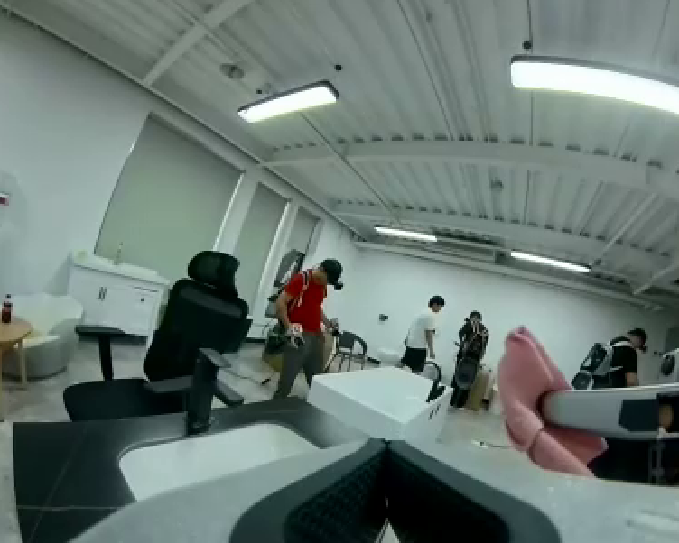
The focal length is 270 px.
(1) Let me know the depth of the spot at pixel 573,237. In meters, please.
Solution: 2.911m.
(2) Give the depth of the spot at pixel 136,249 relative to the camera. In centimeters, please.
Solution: 299.3cm.
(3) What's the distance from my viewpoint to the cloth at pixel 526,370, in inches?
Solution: 5.9in.
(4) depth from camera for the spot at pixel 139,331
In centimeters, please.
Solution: 267.0cm.
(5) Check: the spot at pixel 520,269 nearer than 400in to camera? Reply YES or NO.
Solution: YES.
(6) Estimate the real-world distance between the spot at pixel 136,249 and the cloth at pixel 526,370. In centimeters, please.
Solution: 384.6cm.
